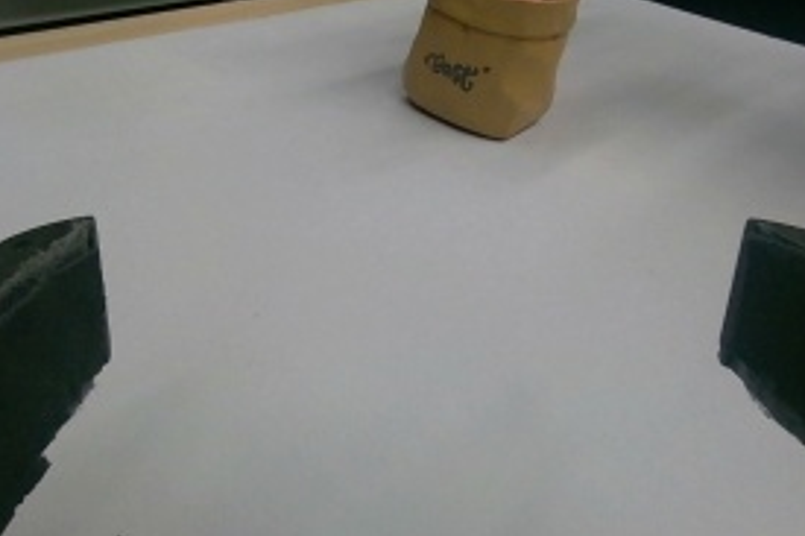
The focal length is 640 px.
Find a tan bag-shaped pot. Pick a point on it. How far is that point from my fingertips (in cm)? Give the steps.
Where the fingertips would meet: at (414, 235), depth ≈ 11.2 cm
Tan bag-shaped pot: at (487, 45), depth ≈ 31.7 cm
Forward = object depth − fingertip depth = 31.7 − 11.2 = 20.5 cm
Right of the fingertips ≈ 5.6 cm
Down from the fingertips ≈ -8.3 cm
Total distance = √(forward² + right² + down²) = √(20.5² + 5.6² + (-8.3)²) = 22.8 cm
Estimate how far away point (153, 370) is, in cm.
18.7
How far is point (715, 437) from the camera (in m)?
0.188
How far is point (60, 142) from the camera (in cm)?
29.3
